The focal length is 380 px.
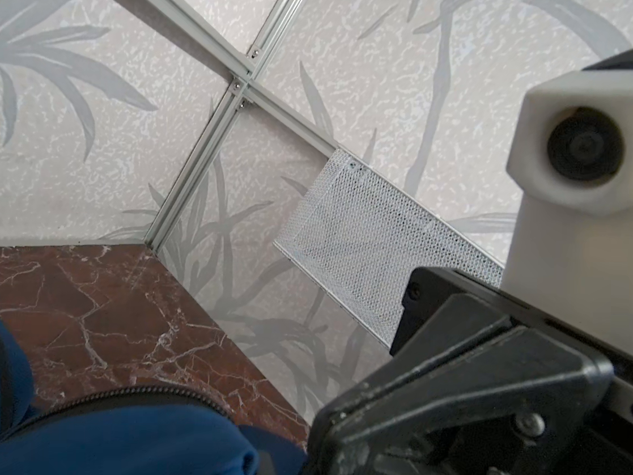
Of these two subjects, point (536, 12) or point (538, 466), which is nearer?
point (538, 466)

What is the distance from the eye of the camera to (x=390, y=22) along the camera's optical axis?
2.281ft

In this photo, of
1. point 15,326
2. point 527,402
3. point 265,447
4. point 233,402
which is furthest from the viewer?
point 233,402

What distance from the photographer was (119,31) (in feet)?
1.615

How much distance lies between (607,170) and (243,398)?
1.826 feet

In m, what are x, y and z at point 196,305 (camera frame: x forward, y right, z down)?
(0.695, -0.232, 0.123)

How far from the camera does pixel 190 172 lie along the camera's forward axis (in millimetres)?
773

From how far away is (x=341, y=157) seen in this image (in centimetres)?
65.5

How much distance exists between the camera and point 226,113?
2.453 feet

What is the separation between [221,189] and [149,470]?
735 mm

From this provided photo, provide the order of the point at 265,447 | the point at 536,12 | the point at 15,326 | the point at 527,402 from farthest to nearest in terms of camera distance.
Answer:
the point at 536,12 → the point at 15,326 → the point at 265,447 → the point at 527,402

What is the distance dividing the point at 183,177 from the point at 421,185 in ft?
1.517

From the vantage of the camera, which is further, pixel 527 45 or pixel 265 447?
pixel 527 45

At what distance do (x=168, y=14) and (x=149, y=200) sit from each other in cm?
35.3

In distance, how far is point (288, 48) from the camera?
29.29 inches

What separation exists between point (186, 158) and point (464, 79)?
1.678ft

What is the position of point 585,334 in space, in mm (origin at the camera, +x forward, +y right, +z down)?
(148, 88, 31)

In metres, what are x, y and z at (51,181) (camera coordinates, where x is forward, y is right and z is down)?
(0.525, -0.409, -0.081)

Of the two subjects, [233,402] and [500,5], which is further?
[500,5]

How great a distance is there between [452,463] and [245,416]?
0.469m

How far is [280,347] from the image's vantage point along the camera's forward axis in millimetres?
744

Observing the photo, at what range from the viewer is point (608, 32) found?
619mm

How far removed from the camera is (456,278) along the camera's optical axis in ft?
0.568
